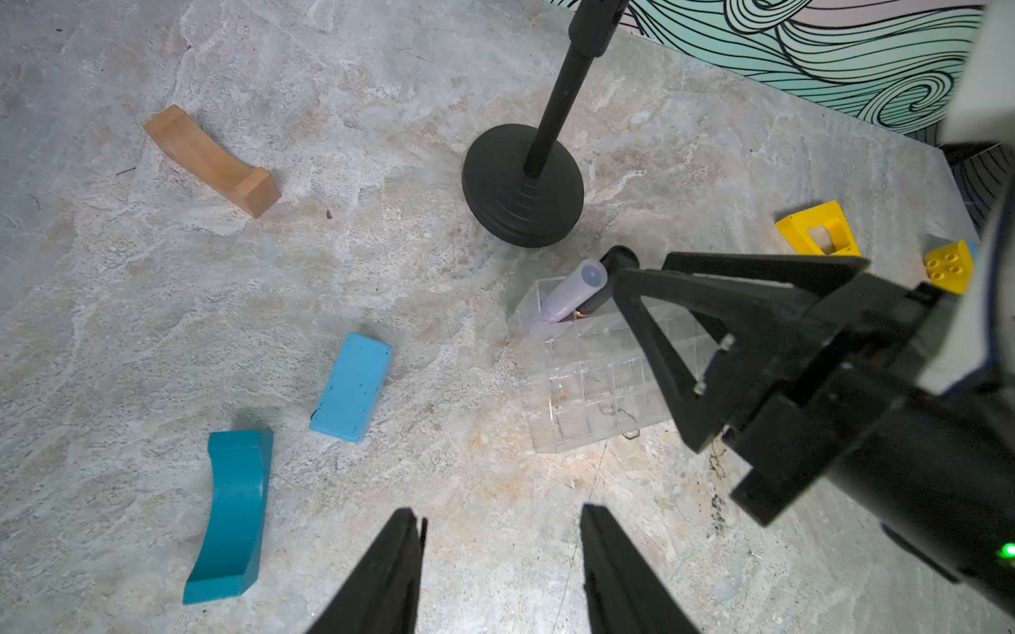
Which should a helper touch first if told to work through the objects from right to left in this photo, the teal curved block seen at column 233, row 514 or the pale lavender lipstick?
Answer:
The pale lavender lipstick
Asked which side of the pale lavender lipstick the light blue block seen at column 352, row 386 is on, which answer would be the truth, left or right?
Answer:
Left
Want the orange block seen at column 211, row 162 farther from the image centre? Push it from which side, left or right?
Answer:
Right
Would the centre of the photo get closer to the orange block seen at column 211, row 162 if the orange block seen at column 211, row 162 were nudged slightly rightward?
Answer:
Yes
